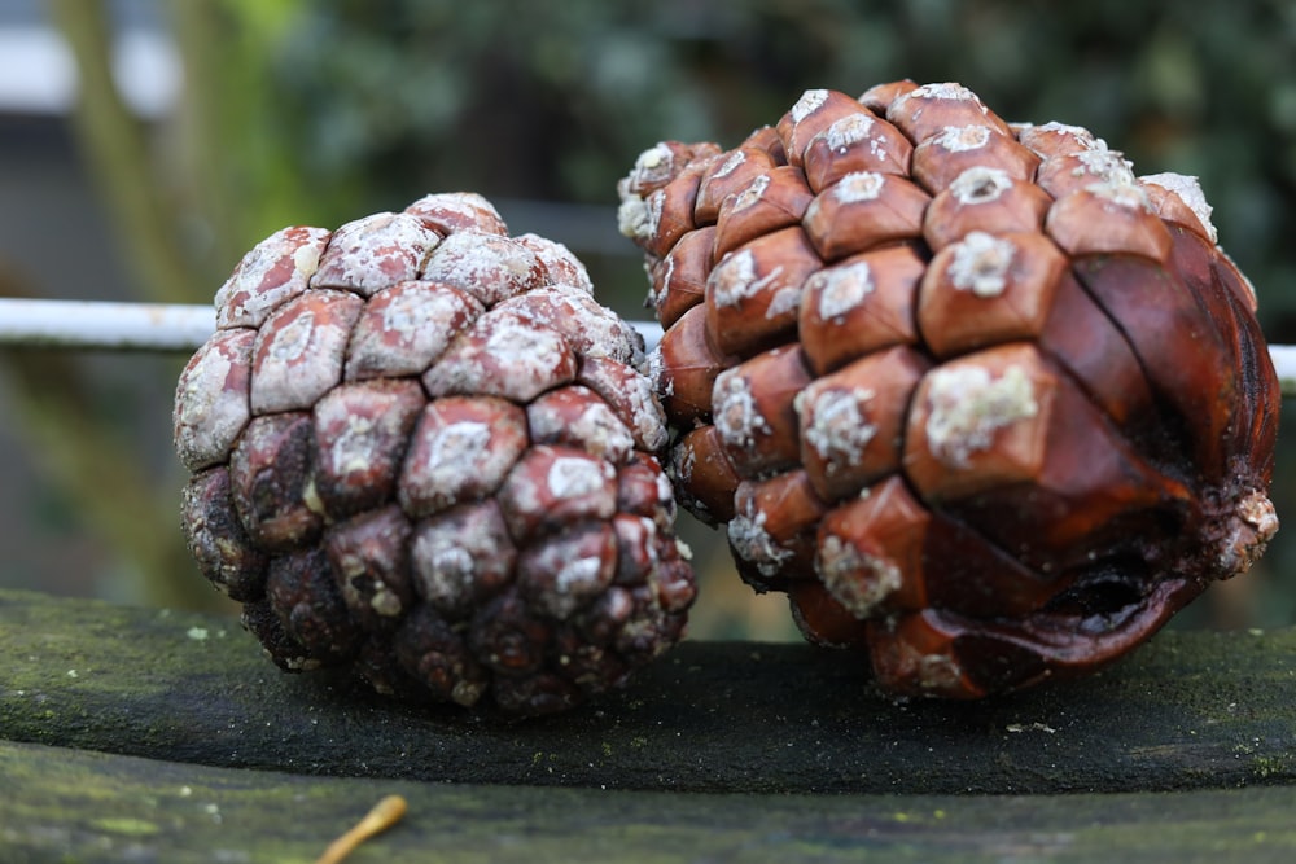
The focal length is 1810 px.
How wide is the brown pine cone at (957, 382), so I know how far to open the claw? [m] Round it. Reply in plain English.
I'd estimate 0.08 metres.
